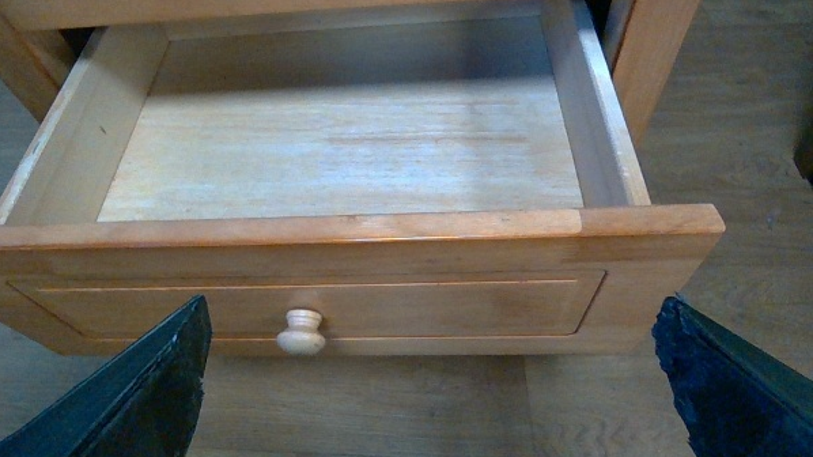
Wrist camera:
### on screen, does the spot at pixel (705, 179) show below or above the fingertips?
The spot at pixel (705, 179) appears above the fingertips in the camera image.

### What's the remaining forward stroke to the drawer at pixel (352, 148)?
Around 10.8 in to go.

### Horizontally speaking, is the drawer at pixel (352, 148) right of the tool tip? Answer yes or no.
No.

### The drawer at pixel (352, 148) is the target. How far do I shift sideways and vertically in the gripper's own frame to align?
Go 1.1 in to the left and 3.9 in down.

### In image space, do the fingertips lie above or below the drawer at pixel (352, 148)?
The fingertips appear below the drawer at pixel (352, 148) in the camera image.

